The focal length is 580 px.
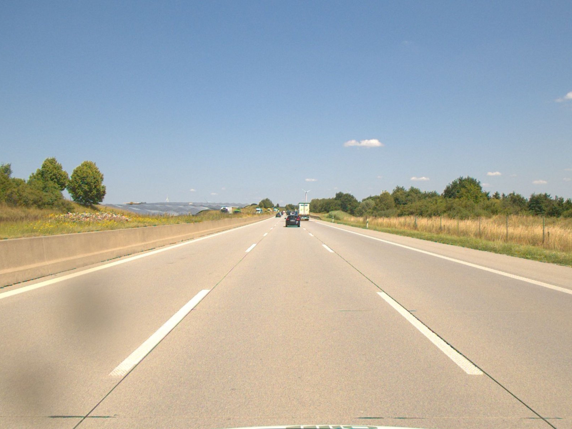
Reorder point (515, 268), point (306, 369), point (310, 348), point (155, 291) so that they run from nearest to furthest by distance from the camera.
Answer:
point (306, 369), point (310, 348), point (155, 291), point (515, 268)

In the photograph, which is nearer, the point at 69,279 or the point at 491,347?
the point at 491,347

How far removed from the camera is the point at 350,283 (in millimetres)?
13031

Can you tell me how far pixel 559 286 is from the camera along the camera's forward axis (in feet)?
42.3

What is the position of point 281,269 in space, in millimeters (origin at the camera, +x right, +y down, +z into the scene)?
(-127, 1469, 16165)

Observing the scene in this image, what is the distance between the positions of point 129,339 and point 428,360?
3.56 metres

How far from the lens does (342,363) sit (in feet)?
19.6

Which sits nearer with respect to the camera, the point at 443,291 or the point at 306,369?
the point at 306,369

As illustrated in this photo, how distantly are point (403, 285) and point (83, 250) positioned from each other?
9.46 m

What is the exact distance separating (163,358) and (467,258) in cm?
1641

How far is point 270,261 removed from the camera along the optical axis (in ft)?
62.3

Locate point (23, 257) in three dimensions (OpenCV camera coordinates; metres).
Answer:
(-5.87, 0.92, 13.06)

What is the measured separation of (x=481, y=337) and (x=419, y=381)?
2254 mm

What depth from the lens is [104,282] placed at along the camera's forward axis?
12930 mm

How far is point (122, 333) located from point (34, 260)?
284 inches

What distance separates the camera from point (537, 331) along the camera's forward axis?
25.3ft

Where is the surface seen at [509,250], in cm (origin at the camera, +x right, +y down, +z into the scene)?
(952, 147, 2437)

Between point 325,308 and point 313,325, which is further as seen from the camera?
point 325,308

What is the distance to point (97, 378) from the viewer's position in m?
5.47

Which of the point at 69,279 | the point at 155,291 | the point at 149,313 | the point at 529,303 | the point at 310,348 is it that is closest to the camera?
the point at 310,348

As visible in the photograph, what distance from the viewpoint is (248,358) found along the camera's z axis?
244 inches

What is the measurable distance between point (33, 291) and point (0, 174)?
230 feet

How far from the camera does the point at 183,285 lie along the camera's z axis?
12.5m
